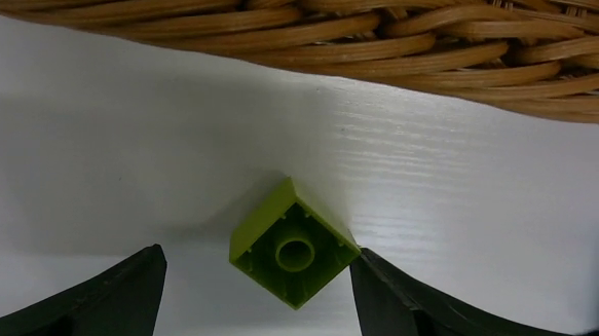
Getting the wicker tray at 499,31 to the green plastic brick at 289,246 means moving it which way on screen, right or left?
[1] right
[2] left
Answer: 2
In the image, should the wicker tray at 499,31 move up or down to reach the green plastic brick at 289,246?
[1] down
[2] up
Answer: 1
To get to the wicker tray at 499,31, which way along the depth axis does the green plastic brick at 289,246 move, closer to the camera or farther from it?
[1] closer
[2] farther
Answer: 1
